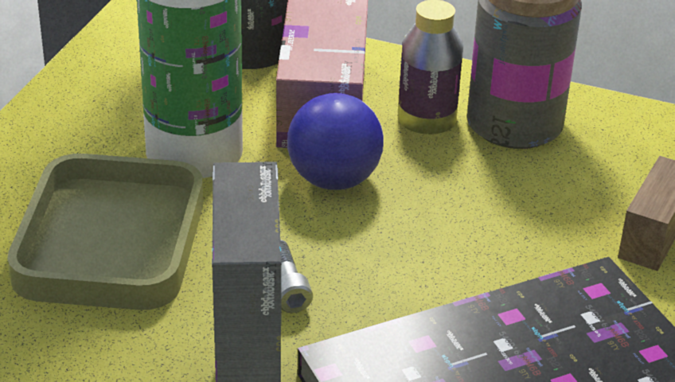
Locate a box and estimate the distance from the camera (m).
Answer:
[246,272], 0.779 m

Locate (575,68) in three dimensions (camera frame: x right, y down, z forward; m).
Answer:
(0.268, -0.139, 1.623)

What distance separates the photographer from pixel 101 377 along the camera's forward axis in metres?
0.93

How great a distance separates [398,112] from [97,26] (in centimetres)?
29.6

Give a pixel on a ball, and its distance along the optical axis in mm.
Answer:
(335, 141), 1050 mm

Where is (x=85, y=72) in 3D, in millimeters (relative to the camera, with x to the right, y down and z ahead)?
(-214, -101, 1221)

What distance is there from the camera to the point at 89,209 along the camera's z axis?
106.6 centimetres

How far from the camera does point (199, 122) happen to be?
107.4cm

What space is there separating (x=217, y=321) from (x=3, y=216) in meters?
0.32

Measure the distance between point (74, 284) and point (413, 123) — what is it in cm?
32.4

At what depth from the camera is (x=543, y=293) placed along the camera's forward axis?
3.193ft

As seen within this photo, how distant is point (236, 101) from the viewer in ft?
3.57

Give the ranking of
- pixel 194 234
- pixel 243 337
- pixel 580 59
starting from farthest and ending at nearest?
pixel 580 59, pixel 194 234, pixel 243 337

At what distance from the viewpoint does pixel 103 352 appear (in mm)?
950

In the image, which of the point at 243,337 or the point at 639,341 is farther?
the point at 639,341

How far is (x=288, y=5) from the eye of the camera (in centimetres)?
119.0

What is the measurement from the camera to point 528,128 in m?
1.13

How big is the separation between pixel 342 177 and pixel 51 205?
21.7 centimetres
